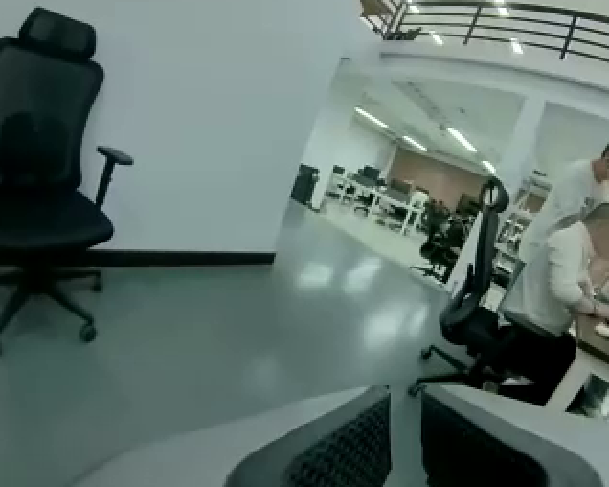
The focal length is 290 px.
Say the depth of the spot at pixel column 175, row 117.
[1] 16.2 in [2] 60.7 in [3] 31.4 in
2
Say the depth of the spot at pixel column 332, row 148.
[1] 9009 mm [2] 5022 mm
2
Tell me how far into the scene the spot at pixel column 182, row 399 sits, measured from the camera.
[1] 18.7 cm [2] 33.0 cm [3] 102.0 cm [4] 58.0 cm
3
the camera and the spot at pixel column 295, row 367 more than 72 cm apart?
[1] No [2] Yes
2
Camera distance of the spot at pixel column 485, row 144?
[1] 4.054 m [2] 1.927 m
1
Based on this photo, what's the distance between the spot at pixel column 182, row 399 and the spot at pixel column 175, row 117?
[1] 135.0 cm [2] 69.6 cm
1
